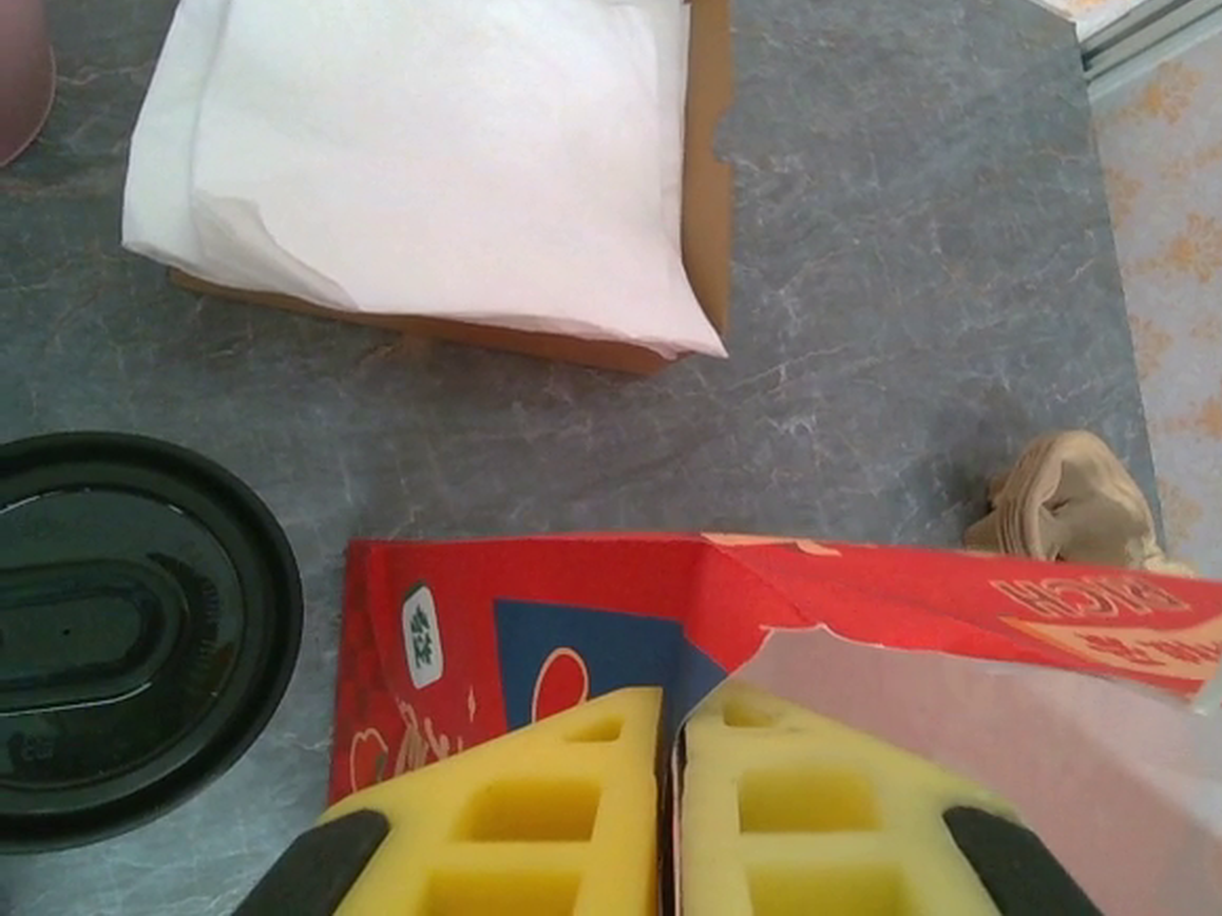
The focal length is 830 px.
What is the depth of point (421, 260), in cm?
28.9
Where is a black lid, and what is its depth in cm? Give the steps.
Position in the image: (148, 568)
Edge pixels: (150, 440), (150, 817)
Span in the image = 817 - 440 = 377 px
Physical span ≈ 8.3 cm
Distance from the camera = focal length × physical span / span in the image = 830 × 8.3 / 377 = 18.3 cm
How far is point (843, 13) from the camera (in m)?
0.543
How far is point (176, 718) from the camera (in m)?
0.178
